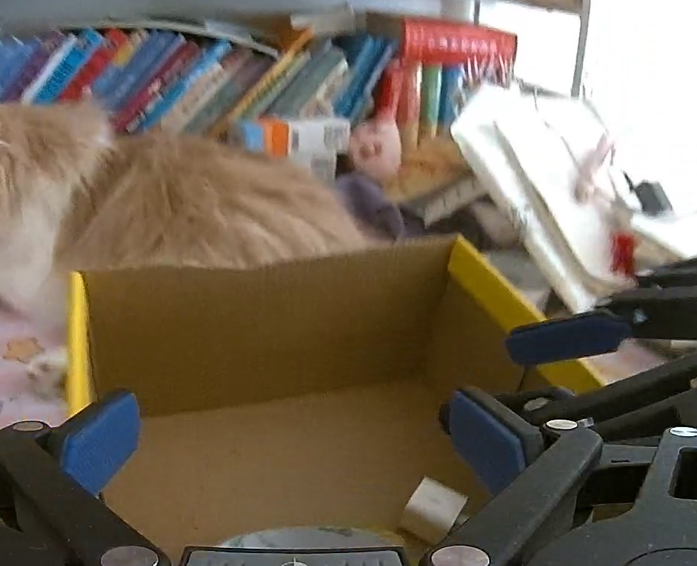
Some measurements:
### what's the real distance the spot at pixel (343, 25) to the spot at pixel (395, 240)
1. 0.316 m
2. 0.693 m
1. 0.316 m

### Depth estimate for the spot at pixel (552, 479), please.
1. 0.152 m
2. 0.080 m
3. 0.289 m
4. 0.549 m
2. 0.080 m

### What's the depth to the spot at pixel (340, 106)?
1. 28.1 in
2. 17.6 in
1. 28.1 in

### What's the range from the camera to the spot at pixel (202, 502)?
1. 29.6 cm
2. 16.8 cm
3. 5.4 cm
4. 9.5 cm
1. 29.6 cm

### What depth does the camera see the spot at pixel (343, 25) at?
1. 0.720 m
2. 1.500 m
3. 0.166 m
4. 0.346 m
1. 0.720 m

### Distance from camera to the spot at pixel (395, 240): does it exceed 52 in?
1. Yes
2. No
2. No

